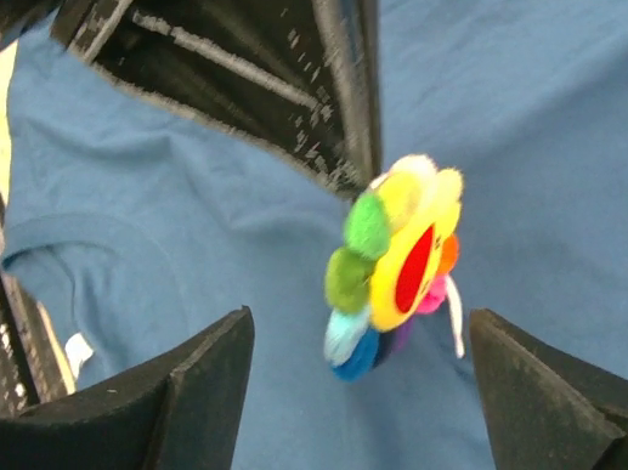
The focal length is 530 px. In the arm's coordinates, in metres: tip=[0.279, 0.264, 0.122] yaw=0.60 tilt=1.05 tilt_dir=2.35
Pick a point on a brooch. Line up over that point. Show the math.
Brooch: pixel (391, 258)
Spot straight below the gripper: (360, 315)
Gap right in the picture ≈ 0.009 m
Gap up in the picture ≈ 0.015 m
Picture right, in the arm's axes = (cos(yaw), sin(yaw)) = (cos(0.60), sin(0.60)) = (0.825, 0.565)
Picture up, in the arm's axes = (-sin(yaw), cos(yaw)) = (-0.565, 0.825)
Move = gap right × picture right + gap up × picture up = 0.009 × (0.825, 0.565) + 0.015 × (-0.565, 0.825) = (-0.001, 0.017) m
Goal = tip + move = (0.279, 0.264) + (-0.001, 0.017) = (0.278, 0.281) m
Length of the move = √((-0.001)² + 0.017²) = 0.017 m
Lined up before the move (within 0.02 m)? 0.017 < 0.02, so yes
